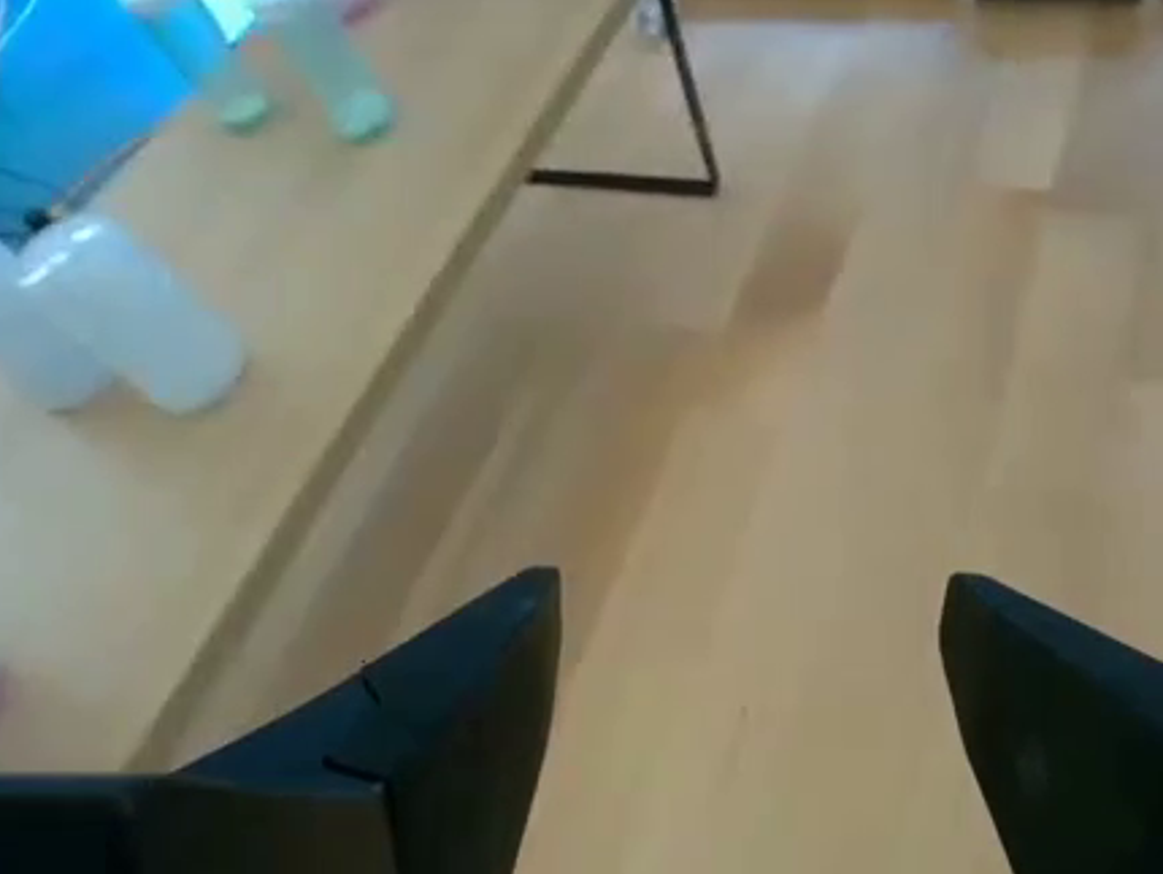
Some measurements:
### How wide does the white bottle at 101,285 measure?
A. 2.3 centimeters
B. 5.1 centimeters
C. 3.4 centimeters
C. 3.4 centimeters

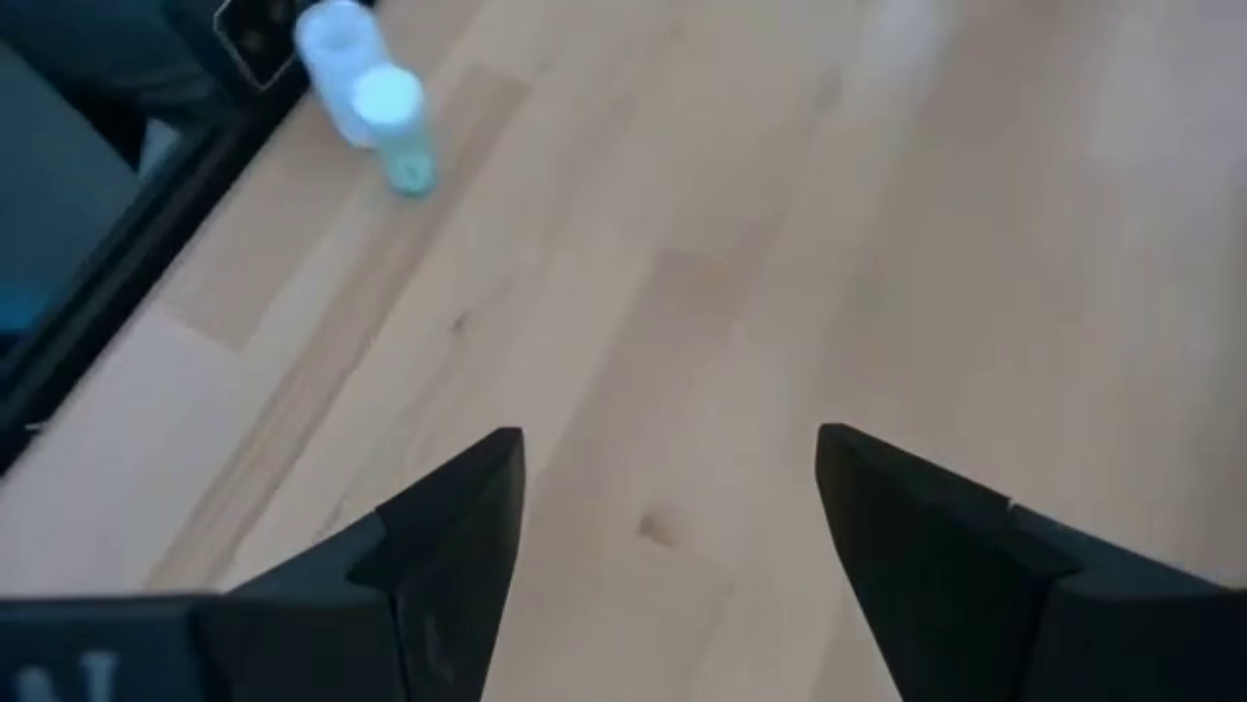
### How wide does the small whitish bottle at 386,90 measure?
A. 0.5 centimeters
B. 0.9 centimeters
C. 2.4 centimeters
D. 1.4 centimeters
C. 2.4 centimeters

